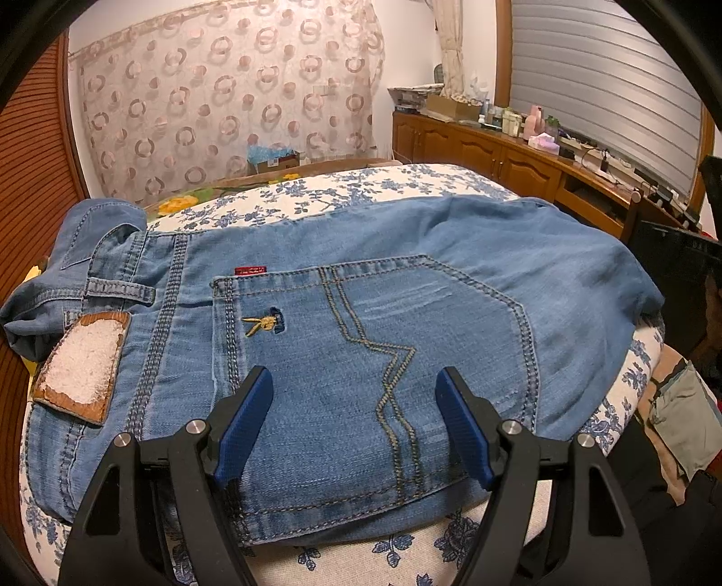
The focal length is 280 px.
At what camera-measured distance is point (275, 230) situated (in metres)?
0.19

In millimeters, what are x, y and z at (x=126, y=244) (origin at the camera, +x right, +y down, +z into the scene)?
(-160, -42, 145)

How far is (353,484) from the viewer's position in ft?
0.27

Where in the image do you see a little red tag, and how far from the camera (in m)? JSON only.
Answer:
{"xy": [251, 270], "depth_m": 0.162}

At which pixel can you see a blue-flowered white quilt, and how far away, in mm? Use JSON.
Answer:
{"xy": [342, 189], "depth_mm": 351}

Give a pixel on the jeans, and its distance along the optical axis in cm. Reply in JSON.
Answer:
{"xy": [406, 280], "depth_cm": 16.1}

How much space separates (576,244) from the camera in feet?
0.61

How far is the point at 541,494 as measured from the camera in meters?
0.09

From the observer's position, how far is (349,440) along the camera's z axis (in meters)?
0.09

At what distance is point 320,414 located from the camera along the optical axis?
0.336 feet

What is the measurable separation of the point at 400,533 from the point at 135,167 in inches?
86.88

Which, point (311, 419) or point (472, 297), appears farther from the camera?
point (472, 297)

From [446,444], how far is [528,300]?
3.92 inches

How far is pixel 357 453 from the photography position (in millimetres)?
90

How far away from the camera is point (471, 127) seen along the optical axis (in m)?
1.32

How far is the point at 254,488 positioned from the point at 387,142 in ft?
7.85

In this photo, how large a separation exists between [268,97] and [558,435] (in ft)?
6.89

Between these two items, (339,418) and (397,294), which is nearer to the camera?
(339,418)

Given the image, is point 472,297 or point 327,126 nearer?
point 472,297

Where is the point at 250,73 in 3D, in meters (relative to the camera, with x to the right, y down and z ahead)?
(-0.681, -1.521, 1.281)
